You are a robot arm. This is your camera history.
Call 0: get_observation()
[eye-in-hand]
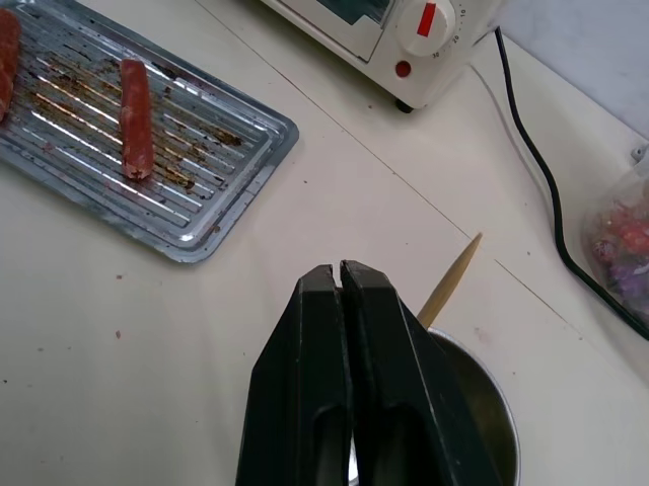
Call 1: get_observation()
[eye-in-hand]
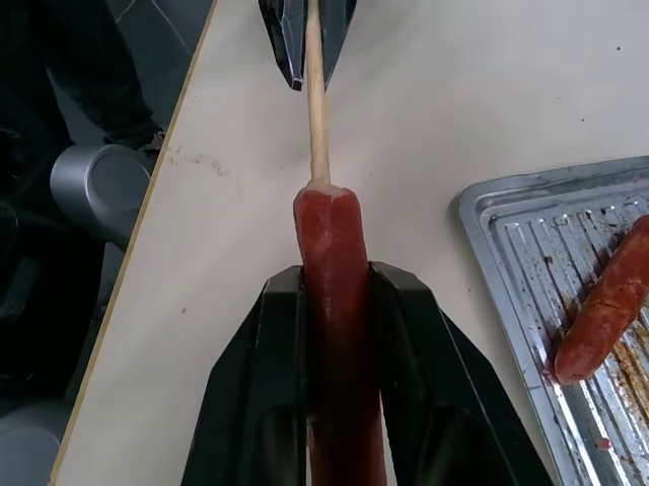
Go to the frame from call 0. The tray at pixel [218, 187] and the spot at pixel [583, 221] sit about 32.1 cm from each other.
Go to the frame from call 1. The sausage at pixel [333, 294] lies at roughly 8.3 cm from the camera.
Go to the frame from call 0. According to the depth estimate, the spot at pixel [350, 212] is 28.2 cm from the camera.
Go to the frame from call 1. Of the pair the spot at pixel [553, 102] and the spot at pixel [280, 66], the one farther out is the spot at pixel [553, 102].
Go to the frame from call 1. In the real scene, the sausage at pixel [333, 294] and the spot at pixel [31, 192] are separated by 33.0 cm, point to point.
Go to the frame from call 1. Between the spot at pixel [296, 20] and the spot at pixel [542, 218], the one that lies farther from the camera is the spot at pixel [542, 218].
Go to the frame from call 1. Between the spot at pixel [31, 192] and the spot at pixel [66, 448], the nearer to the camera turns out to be the spot at pixel [66, 448].
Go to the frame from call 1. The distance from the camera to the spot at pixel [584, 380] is 16.7 cm.
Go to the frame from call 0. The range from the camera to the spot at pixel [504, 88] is 45.6 cm.
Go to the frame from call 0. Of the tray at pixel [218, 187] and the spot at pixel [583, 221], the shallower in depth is the tray at pixel [218, 187].
